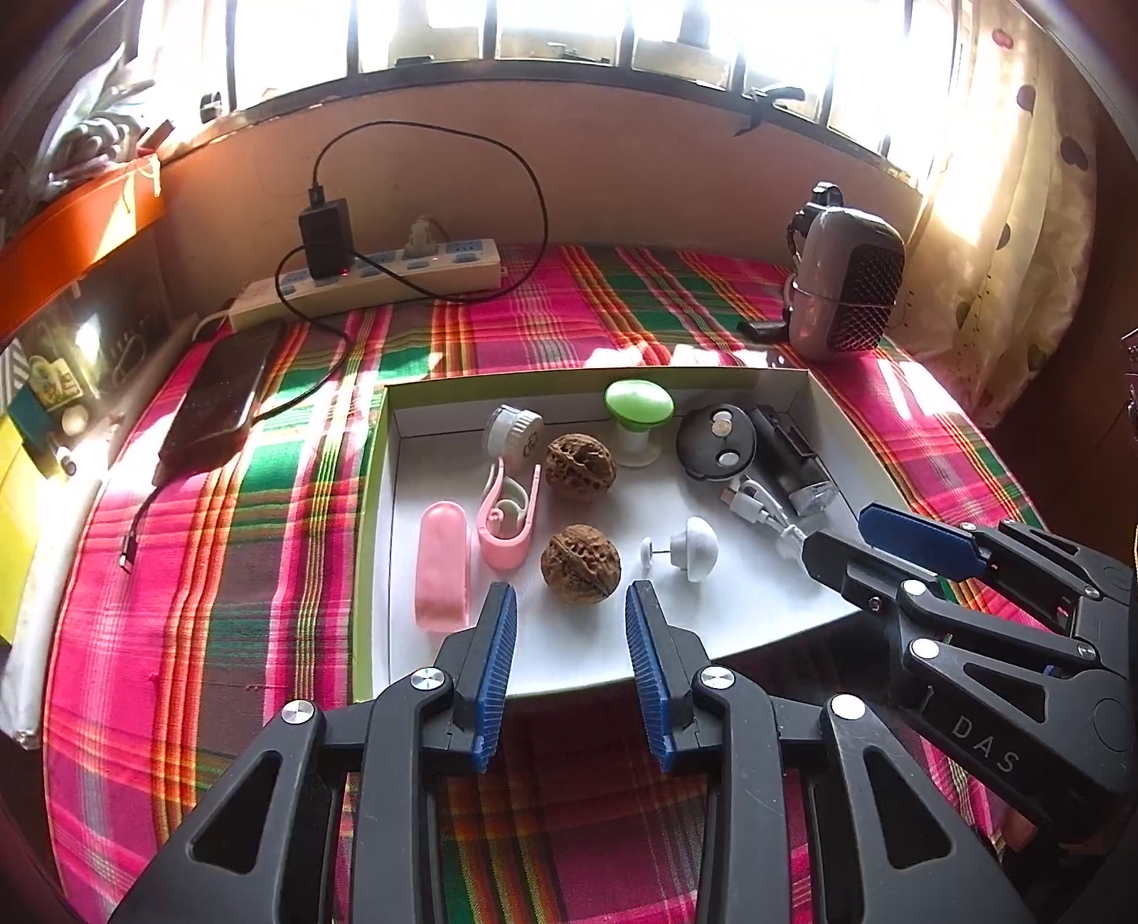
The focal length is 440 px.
Operator: For the walnut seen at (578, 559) and the power strip to be equally far from the camera by moving only the power strip, should the power strip go away from the camera or toward the camera?
A. toward the camera
B. away from the camera
Robot: A
Operator: Trimming the image upward from its lower edge, which of the walnut or the power strip is the last to be trimmed off?
A. the walnut
B. the power strip
Robot: B
Operator: Suppose a cable pulls the walnut and the power strip toward the lens at the same speed. Does the walnut arrive first?
A. no
B. yes
Robot: B
Operator: Suppose the plaid cloth seen at (231, 563) gets nudged to the left in the picture; would it end up more centred?
A. no
B. yes
Robot: A
